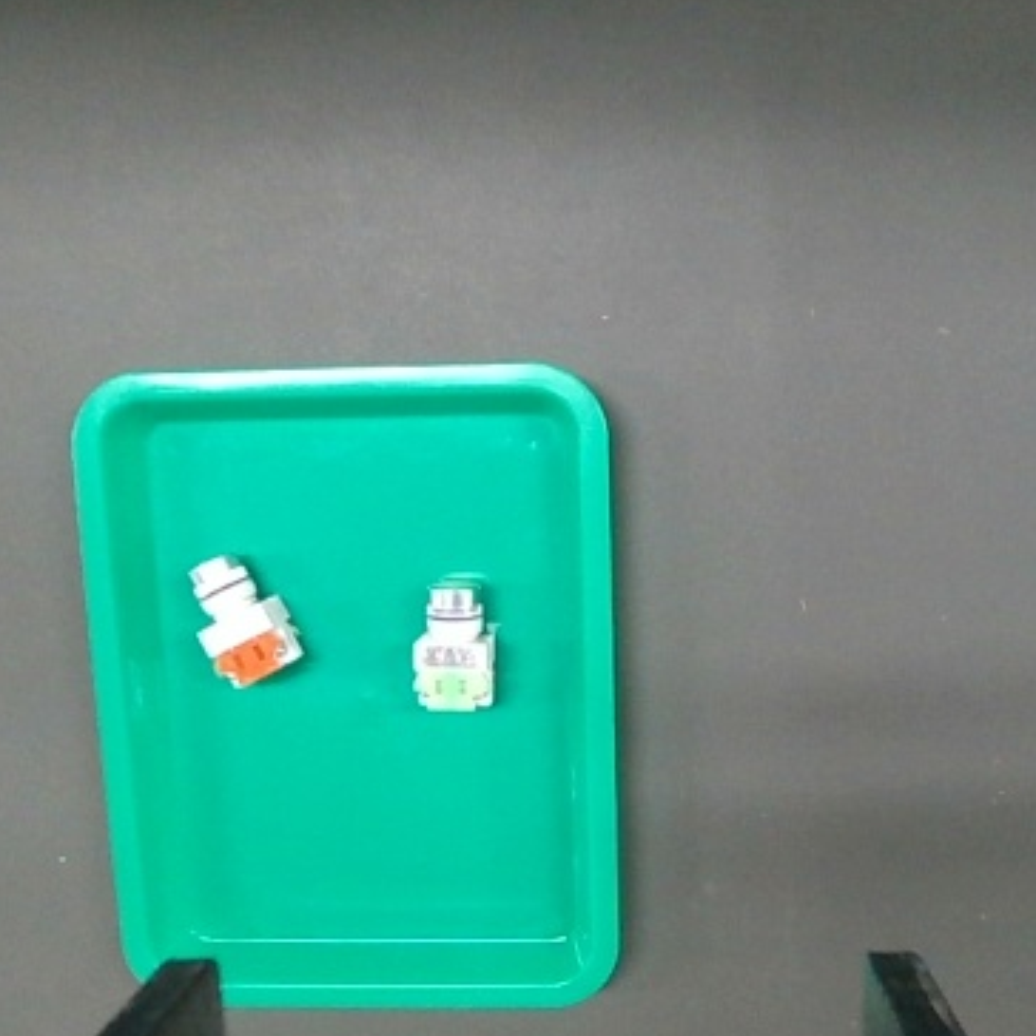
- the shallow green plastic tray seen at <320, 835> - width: 10.4 inches.
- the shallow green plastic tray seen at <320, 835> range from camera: 23.5 inches.
